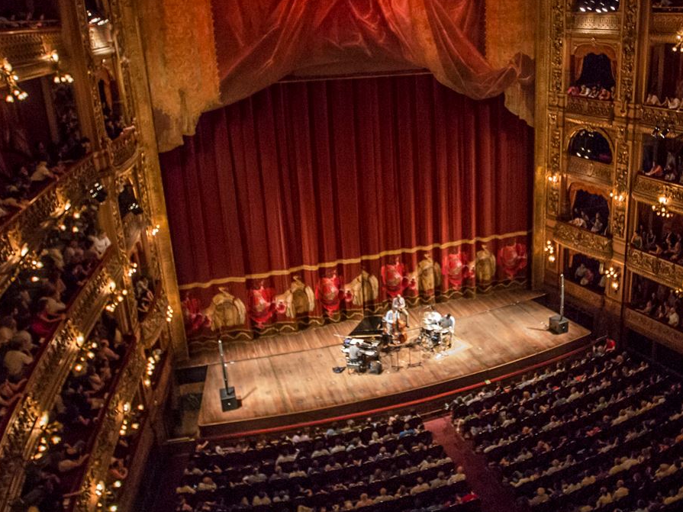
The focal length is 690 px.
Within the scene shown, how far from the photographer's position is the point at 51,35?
37.8 ft

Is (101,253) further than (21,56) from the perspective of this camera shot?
Yes

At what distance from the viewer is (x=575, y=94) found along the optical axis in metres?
17.1

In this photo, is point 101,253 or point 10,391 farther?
point 101,253

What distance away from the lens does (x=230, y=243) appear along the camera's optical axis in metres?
18.1

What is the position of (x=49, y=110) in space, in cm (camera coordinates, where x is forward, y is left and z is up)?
(1202, 459, 240)

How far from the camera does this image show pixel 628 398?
46.5 feet

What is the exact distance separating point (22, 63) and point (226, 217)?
8170mm

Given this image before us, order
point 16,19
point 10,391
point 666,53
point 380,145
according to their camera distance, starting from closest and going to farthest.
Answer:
point 10,391 < point 16,19 < point 666,53 < point 380,145

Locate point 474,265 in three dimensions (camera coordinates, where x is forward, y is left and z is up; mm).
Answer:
(19957, -3924, -272)

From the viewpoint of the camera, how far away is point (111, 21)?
14.4 m

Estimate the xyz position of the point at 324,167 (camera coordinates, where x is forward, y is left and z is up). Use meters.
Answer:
(18.26, 0.35, 2.33)

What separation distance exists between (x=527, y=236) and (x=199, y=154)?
9.49 m

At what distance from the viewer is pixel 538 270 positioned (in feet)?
65.1

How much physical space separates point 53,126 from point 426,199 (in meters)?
9.91

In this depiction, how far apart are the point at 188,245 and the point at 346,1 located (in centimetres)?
705

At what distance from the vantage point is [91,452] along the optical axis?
10657 mm

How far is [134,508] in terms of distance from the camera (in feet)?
43.1

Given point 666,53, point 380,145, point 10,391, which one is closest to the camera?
point 10,391

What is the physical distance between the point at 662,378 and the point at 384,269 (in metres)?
7.92

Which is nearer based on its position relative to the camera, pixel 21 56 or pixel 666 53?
pixel 21 56

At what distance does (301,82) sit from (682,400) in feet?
37.9

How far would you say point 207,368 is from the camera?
1774 centimetres
